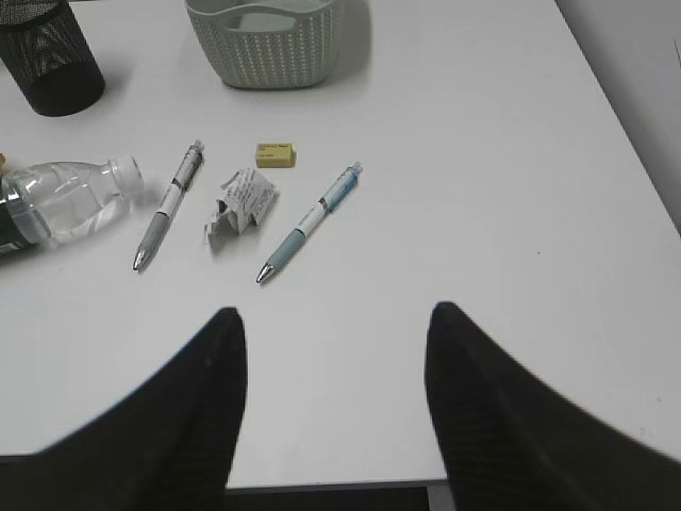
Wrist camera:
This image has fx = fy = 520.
- Does the grey pen located at [156, 229] appear on the right-hand side relative to the gripper? True or false?
- False
- 22 centimetres forward along the gripper axis — would that still leave it short of the grey pen located at [156, 229]? True or false?
- True
- what sideways move puts the gripper in line with the blue-clip pen located at [346, 181]?
- Looks like 1.4 centimetres to the right.
- Estimate the distance from the fingertips to the eraser located at [270, 154].
- 36.7 centimetres from the fingertips.
- Where is the basket located at [268, 43] relative to my fingertips, in my own frame?
- 5.5 centimetres to the left, 3.5 centimetres up and 41.6 centimetres forward from the fingertips.
